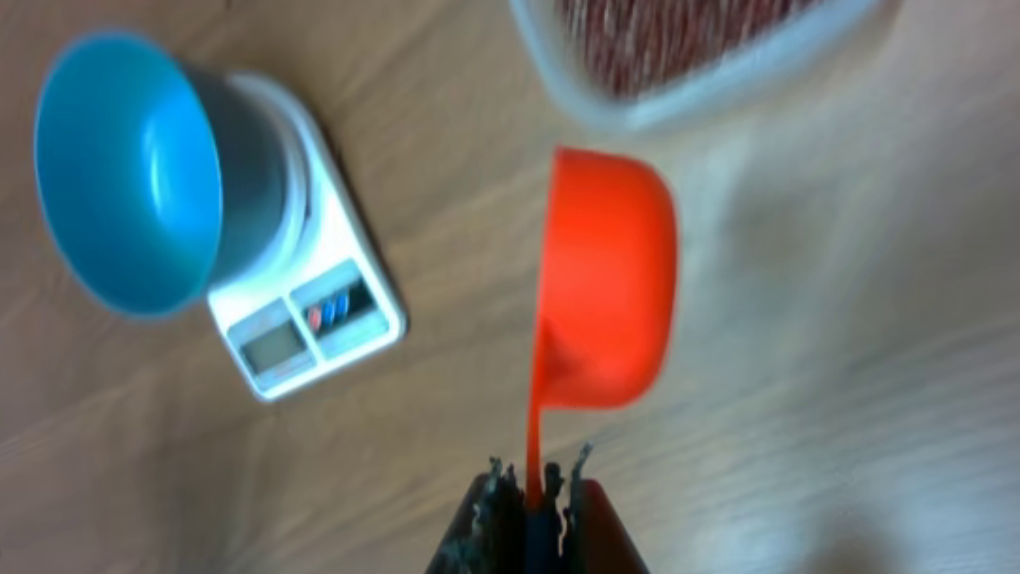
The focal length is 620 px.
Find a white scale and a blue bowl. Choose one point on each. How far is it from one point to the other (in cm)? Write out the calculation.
White scale: pixel (308, 314), depth ≈ 43.3 cm
Blue bowl: pixel (157, 153), depth ≈ 42.8 cm
Difference in the image plane ≈ 15.5 cm
Depth difference = 43.3 - 42.8 = 0.5 cm
Straight-line distance = sqrt(difference in the image plane^2 + depth difference^2) = sqrt(15.5^2 + 0.5^2) = 15.5 cm
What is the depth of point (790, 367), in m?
0.333
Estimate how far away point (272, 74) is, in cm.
43.8
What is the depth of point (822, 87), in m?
0.307
